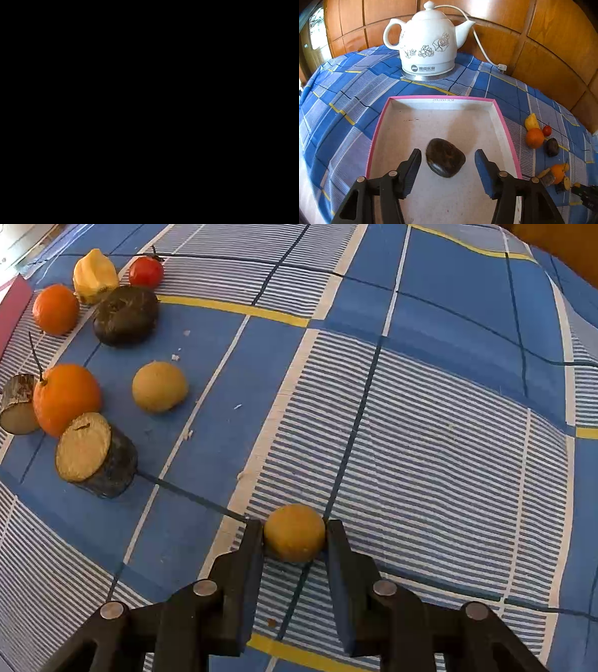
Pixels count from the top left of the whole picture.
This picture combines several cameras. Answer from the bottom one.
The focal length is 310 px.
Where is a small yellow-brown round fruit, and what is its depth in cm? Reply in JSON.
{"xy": [294, 531], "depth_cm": 10.8}
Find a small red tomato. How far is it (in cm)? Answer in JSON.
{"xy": [146, 272], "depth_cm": 16.8}
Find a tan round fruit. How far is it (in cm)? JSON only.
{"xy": [159, 394], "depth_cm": 13.4}
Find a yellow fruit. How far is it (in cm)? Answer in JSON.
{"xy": [95, 277], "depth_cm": 17.0}
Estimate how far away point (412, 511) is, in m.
0.124
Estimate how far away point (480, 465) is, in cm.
13.0
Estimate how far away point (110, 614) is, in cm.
6.2
